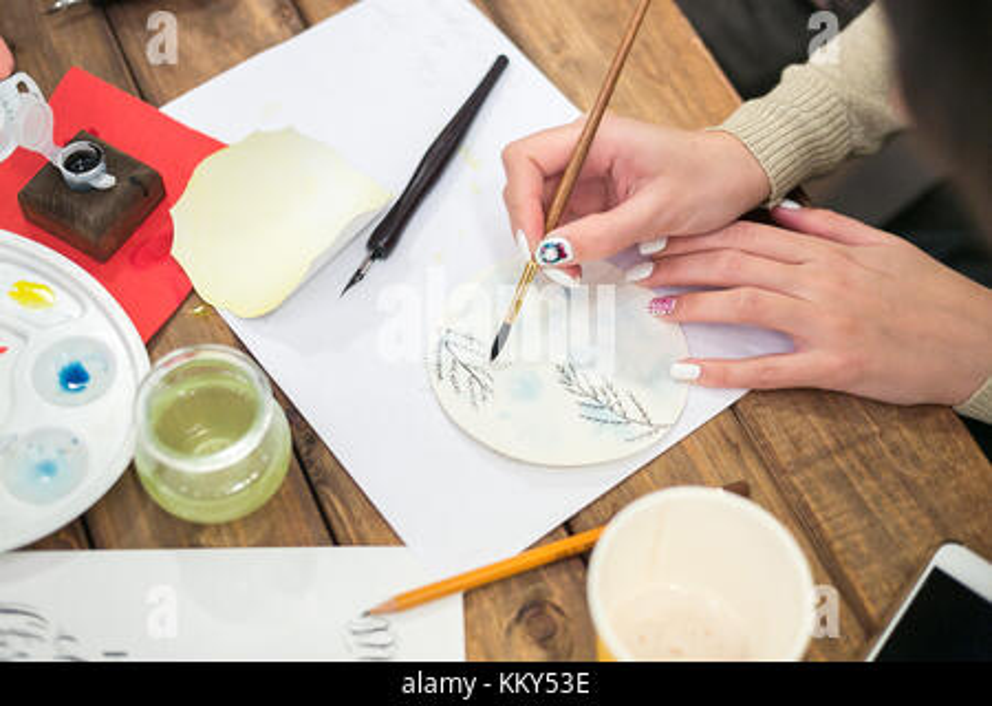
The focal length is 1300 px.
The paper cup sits 50.3cm from the camera.
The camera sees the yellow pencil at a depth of 52.8cm.
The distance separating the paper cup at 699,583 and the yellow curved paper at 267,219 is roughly 25.8cm.
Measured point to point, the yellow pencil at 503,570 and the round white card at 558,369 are 9.7cm apart.
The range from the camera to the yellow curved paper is 60.2cm.
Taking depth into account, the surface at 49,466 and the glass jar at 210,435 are 6.7cm apart.
